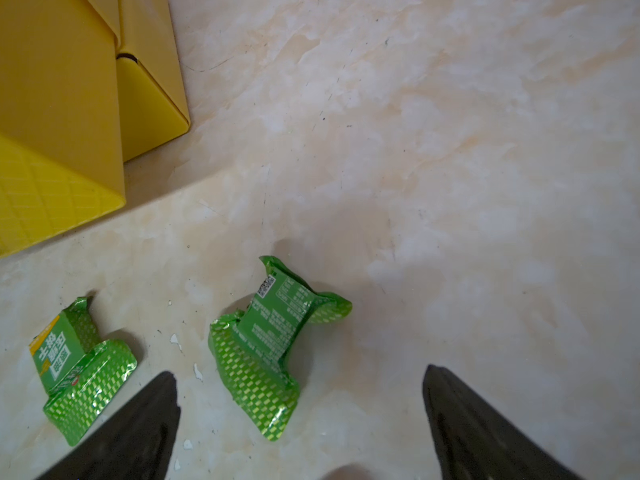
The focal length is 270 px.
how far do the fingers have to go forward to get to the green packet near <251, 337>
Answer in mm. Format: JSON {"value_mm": 54}
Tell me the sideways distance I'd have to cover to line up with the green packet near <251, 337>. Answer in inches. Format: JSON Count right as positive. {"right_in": -1.2}
